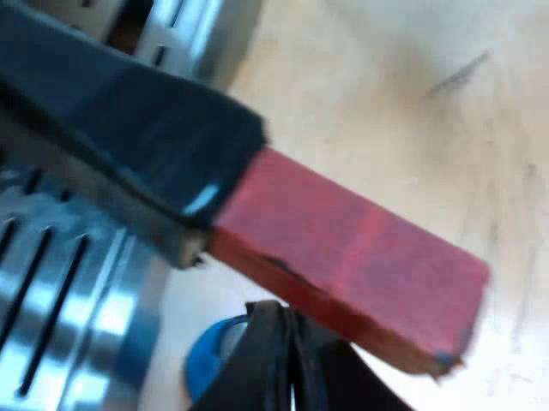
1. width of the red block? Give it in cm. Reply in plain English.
To fit around the red block, the fingers should spread 2.2 centimeters.
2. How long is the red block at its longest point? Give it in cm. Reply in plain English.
The overall length of the red block works out to 4.4 centimeters.
